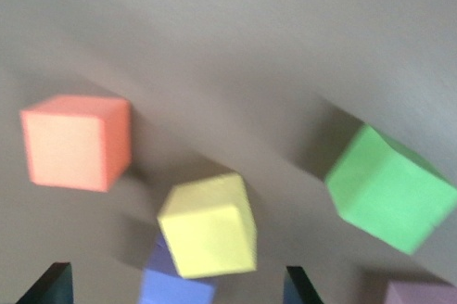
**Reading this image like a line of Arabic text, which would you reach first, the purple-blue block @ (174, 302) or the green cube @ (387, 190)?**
The green cube

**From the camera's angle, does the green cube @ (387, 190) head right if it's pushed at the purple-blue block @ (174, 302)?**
No

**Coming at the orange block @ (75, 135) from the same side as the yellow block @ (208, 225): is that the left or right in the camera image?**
Right

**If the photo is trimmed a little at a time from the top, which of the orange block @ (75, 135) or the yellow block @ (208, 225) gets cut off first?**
The orange block

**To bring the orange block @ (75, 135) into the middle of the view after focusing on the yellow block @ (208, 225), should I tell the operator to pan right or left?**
Left

